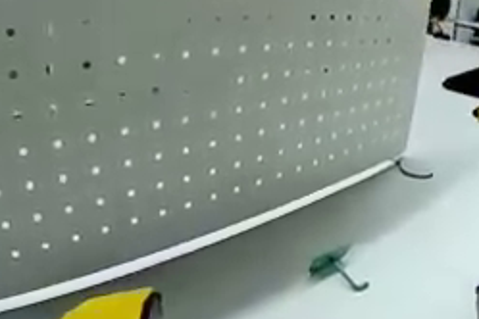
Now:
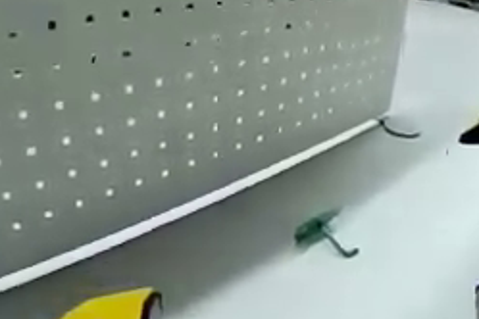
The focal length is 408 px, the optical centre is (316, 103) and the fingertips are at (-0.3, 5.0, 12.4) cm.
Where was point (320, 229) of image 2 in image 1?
[332, 264]
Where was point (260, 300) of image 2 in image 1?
out of view
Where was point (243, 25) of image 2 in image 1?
[264, 68]
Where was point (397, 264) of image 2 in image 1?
[407, 296]
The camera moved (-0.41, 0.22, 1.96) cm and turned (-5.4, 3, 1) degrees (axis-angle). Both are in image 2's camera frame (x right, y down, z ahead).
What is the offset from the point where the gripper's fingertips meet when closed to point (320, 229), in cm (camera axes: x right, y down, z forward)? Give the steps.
Match in image 1: (332, 264)
Lens distortion: small
Corrected for the turn = (332, 264) rotated by (5.4, -3, -1) degrees = (313, 221)
Shift in y = 221 - 229 = -8 px, too small to triangulate
Estimated depth ≈ 33.2 cm
Right of the camera ≈ 0.4 cm
Down from the camera ≈ 10.6 cm
From the fingertips = (right, down, depth) - fingertips = (0.4, 10.6, 33.2) - (-0.3, 5.0, 12.4) = (0.7, 5.6, 20.8) cm
Would the fingertips close on that exact spot? no
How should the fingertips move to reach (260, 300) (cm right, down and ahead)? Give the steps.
Match in image 1: out of view, so can't triangulate
Estimated depth ≈ 26.2 cm
Right of the camera ≈ -3.9 cm
Down from the camera ≈ 13.9 cm
From the fingertips = (right, down, depth) - fingertips = (-3.9, 13.9, 26.2) - (-0.3, 5.0, 12.4) = (-3.6, 8.9, 13.8) cm
Would the fingertips close on that exact spot? no
